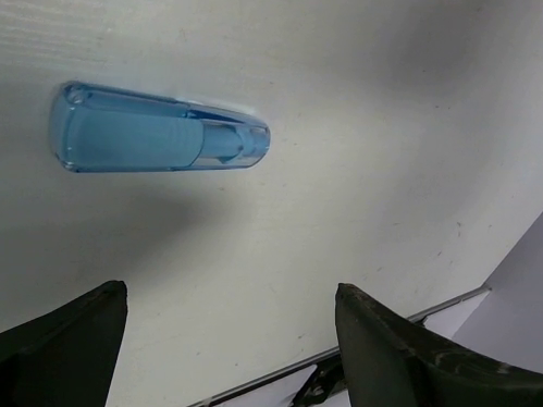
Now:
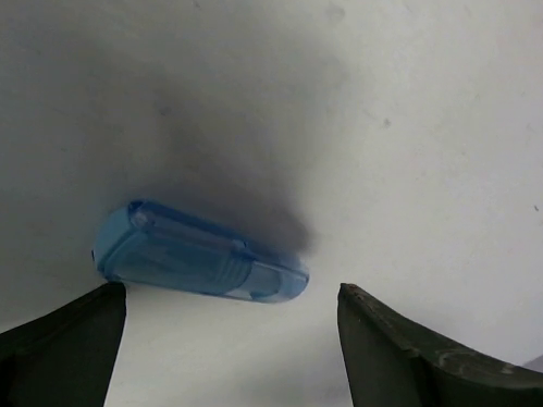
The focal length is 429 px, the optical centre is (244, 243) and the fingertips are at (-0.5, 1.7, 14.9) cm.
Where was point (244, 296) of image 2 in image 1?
[213, 164]
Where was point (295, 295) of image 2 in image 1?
[262, 150]
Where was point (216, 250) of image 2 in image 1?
[160, 116]
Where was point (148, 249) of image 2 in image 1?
[94, 126]
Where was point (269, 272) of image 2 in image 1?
[224, 130]
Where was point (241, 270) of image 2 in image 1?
[194, 133]
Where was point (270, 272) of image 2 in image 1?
[225, 129]
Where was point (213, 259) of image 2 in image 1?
[162, 126]
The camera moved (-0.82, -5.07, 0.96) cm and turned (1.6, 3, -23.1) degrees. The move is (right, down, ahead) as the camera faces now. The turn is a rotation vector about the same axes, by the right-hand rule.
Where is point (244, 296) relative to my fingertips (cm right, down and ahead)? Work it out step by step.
Same point in image 1: (213, 164)
Lens distortion: small
Corrected for the turn = (213, 164) rotated by (-1.6, -3, 23.1) degrees = (222, 166)
Shift in y = 166 - 296 = -130 px
Pixels from centre = 166 - 243 = -77 px
Depth = (focal length * move down - pixels from centre * move ahead) / shift = (429 * (-5.07) - (-77) * 0.96) / (-130) = (-2175.03 - (-73.92)) / (-130) = -2101.11 / (-130) = 16.2 cm
Right of the camera = (x - centre x) * depth / focal length = (244 - 244) * 16.2 / 429 = 0.0 cm
Down from the camera = (y - centre y) * depth / focal length = (296 - 243) * 16.2 / 429 = 2.0 cm
From the fingertips = (right, down, depth) - fingertips = (0.0, 2.0, 16.2) - (-0.5, 1.7, 14.9) = (0.5, 0.3, 1.3) cm
If I closed now, would that point be between the fingertips? maybe
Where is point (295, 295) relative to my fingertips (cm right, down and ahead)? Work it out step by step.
Same point in image 1: (262, 150)
Lens distortion: small
Corrected for the turn = (262, 150) rotated by (-1.6, -3, 23.1) degrees = (272, 172)
Shift in y = 172 - 295 = -123 px
Pixels from centre = 172 - 243 = -71 px
Depth = (focal length * move down - pixels from centre * move ahead) / shift = (429 * (-5.07) - (-71) * 0.96) / (-123) = (-2175.03 - (-68.16)) / (-123) = -2106.87 / (-123) = 17.1 cm
Right of the camera = (x - centre x) * depth / focal length = (295 - 244) * 17.1 / 429 = 2.0 cm
Down from the camera = (y - centre y) * depth / focal length = (295 - 243) * 17.1 / 429 = 2.1 cm
From the fingertips = (right, down, depth) - fingertips = (2.0, 2.1, 17.1) - (-0.5, 1.7, 14.9) = (2.5, 0.4, 2.2) cm
If I closed now, would that point be between the fingertips? no
